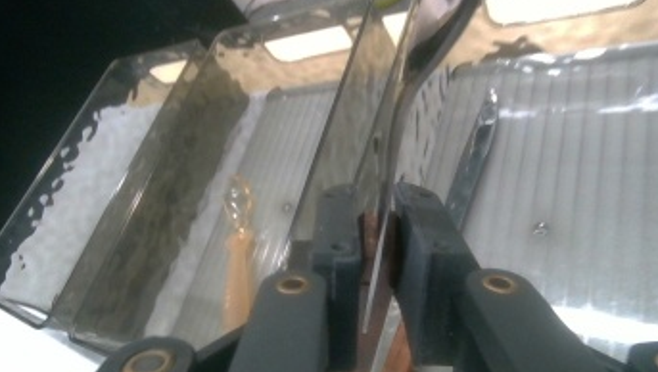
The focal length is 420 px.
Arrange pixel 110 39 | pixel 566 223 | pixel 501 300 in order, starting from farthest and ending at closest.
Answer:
pixel 110 39 → pixel 566 223 → pixel 501 300

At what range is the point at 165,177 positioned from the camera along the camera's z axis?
1.067 feet

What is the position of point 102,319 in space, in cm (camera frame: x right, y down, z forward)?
(-15.2, 8.9, 28.0)

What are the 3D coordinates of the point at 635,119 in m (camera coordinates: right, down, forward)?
(0.171, -0.037, 0.228)

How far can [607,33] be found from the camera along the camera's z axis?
0.813 feet

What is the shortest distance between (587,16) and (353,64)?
0.141 m

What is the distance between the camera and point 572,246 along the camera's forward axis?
21.3cm

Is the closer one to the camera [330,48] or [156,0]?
[330,48]

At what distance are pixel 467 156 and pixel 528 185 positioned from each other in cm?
4.3

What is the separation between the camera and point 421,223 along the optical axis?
0.273ft

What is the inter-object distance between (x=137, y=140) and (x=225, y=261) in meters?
0.238

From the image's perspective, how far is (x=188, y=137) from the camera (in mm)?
350

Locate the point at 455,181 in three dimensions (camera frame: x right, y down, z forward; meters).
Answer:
(0.081, -0.003, 0.265)

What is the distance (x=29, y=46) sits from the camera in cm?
96.9

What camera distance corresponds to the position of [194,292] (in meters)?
0.334

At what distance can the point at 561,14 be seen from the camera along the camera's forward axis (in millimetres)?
247

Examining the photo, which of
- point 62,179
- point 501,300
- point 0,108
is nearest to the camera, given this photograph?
point 501,300

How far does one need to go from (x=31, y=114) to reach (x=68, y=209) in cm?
69.7

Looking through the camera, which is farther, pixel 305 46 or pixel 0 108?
pixel 0 108

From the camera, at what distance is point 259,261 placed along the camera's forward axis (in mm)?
314

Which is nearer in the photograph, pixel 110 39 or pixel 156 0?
pixel 110 39

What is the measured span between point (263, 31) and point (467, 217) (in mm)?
222

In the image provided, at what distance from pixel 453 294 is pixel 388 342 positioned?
0.175 metres
